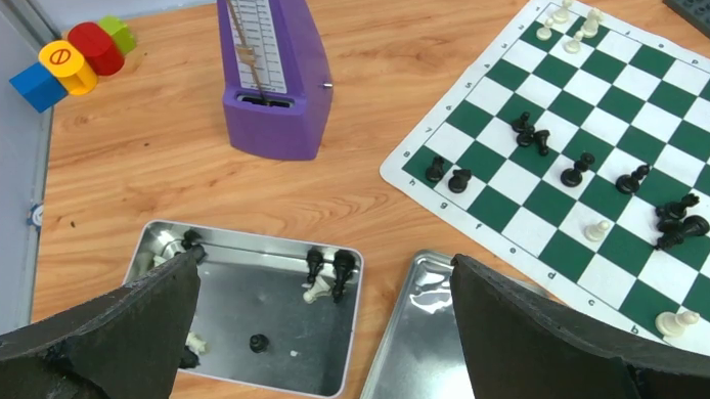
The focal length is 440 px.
Operator: How far away from the fingertips is the white pawn located at (671, 322), in inches? A rough figure will do.
Robot: The white pawn located at (671, 322) sits 14 inches from the gripper's fingertips.
